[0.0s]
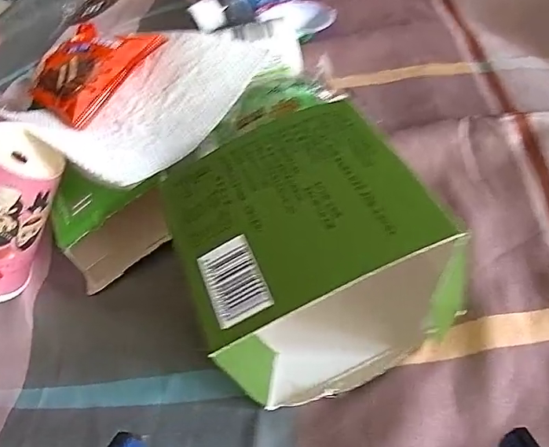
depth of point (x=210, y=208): 8 inches
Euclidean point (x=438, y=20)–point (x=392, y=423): 13 inches
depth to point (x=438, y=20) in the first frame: 14 inches
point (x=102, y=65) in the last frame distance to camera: 11 inches
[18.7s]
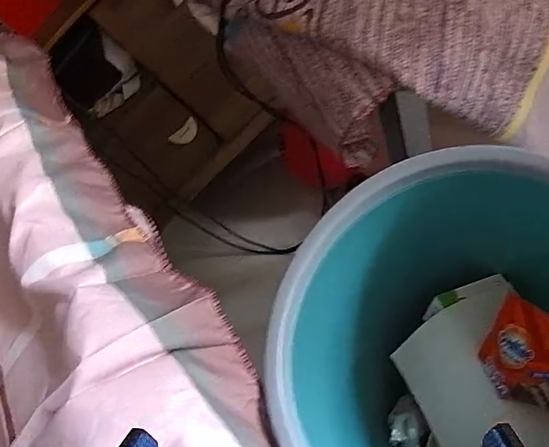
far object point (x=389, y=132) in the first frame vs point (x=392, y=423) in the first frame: point (x=389, y=132) in the first frame
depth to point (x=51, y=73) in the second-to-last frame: 12 inches
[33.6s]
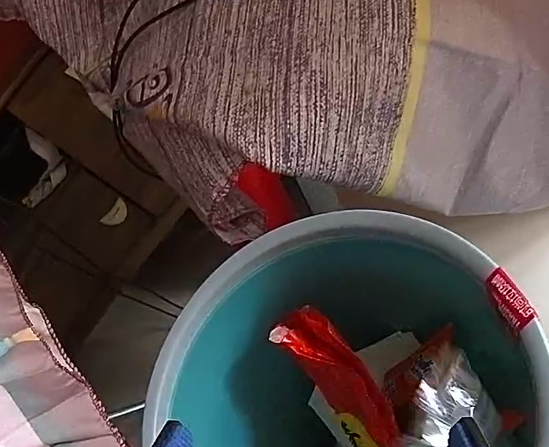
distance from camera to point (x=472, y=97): 13 inches
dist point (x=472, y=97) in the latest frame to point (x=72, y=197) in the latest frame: 23 inches
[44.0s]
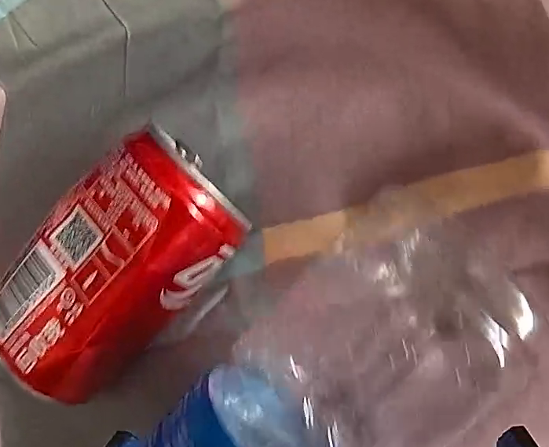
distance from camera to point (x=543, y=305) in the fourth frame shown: 5 inches
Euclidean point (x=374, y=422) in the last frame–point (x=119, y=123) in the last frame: 7 inches
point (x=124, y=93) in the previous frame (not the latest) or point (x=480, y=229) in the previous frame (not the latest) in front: point (x=124, y=93) in the previous frame (not the latest)
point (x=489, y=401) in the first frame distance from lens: 7 inches
